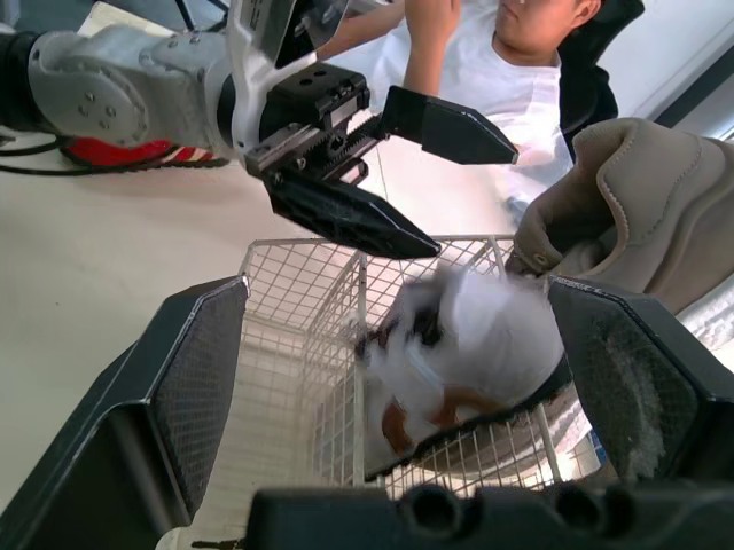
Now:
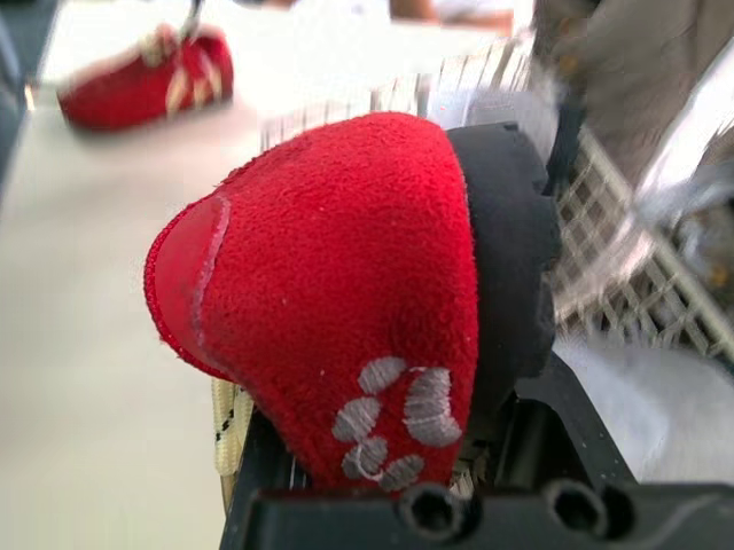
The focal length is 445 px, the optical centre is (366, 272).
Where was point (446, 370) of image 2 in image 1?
moved
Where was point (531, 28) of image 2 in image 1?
[513, 237]
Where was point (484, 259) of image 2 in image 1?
moved
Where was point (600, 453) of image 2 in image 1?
on the gripper
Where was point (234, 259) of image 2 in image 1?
moved
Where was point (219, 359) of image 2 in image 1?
on the gripper
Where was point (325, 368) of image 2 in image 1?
moved
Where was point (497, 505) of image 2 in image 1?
on the gripper
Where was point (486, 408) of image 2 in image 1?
on the gripper
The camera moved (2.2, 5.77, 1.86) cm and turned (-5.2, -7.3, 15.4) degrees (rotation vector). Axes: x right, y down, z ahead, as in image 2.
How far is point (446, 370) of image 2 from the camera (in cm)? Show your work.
In image 1: it moved, so can't triangulate
Estimated depth: about 5.4 cm
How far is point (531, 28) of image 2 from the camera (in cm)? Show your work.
In image 1: (513, 237)
Lens distortion: small
Without the rotation = (513, 237) rotated by (5.2, 7.3, -15.4) degrees = (560, 145)
Disparity in y = 145 - 28 = 117 px
Pixels from centre = 145 - 272 = -127 px
Depth = (focal length * move down - pixels from centre * move ahead) / disparity = (445 * 5.77 - (-127) * 1.86) / 117 = (2567.65 - (-236.22)) / 117 = 2803.87 / 117 = 24.0 cm
